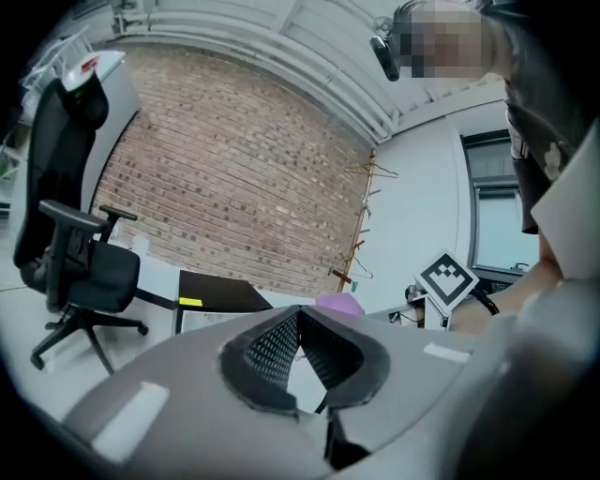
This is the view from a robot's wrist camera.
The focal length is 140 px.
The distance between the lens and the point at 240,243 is 43 in.
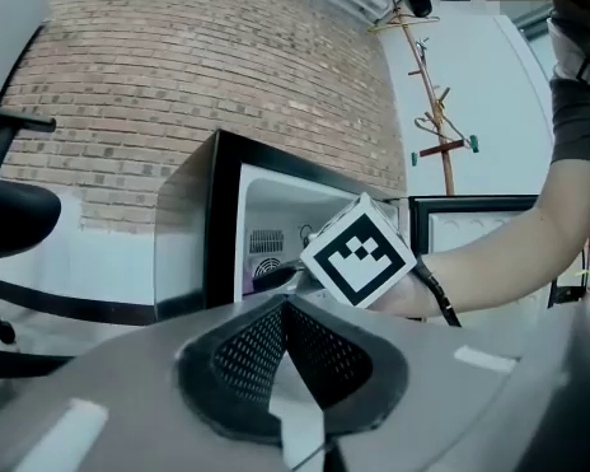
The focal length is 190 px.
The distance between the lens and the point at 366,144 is 45 in.
